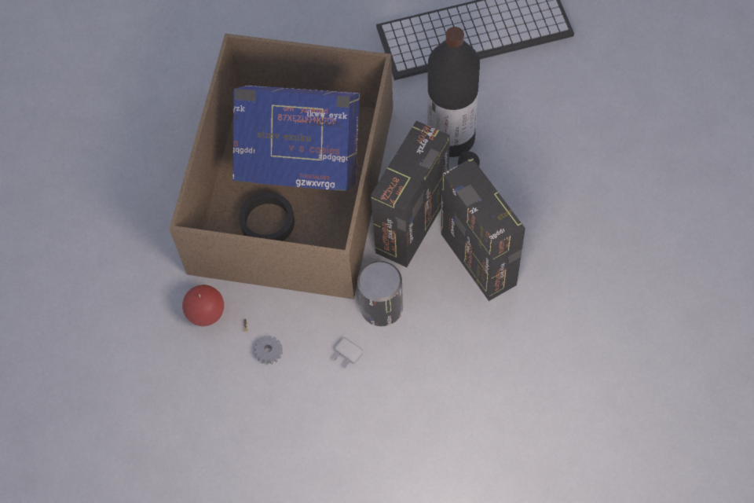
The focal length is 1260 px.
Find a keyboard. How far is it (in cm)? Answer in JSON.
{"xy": [479, 27], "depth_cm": 241.2}
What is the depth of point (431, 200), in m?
2.154
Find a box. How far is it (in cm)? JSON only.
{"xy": [295, 137], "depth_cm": 212.9}
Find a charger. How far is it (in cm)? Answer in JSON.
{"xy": [347, 351], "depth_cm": 211.2}
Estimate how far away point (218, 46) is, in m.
2.433
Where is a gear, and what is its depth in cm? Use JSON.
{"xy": [268, 355], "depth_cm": 211.7}
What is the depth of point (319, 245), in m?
2.223
